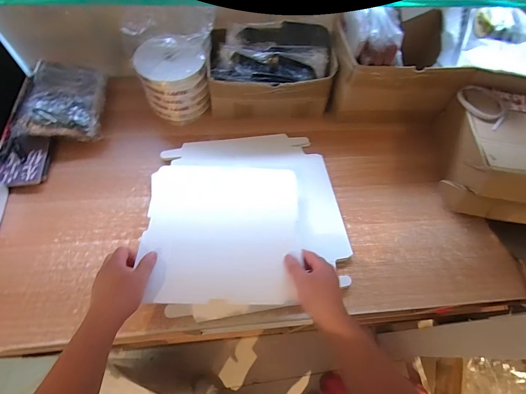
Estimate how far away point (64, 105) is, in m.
0.617
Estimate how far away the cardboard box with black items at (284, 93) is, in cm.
65.7
